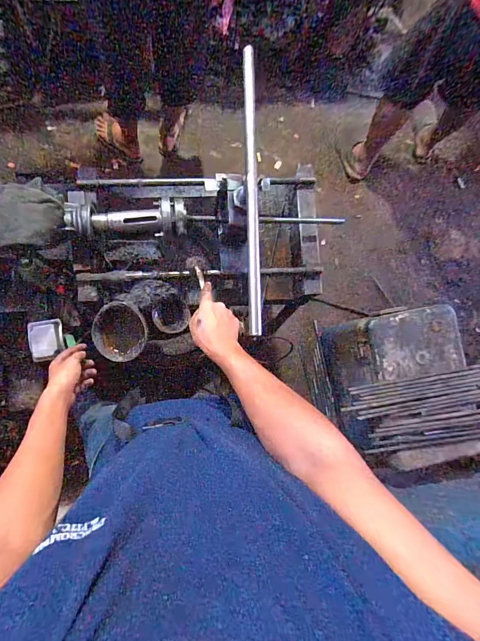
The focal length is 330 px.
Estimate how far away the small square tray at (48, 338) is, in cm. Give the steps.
Edges: (43, 320), (48, 361)
Real span ~ 9.1 cm
Apparent span = sqrt((48 - 43)**2 + (361 - 320)**2) = 41 px
Depth = focal length * real span / apparent span = 330 * 9.1 / 41 = 73.2 cm
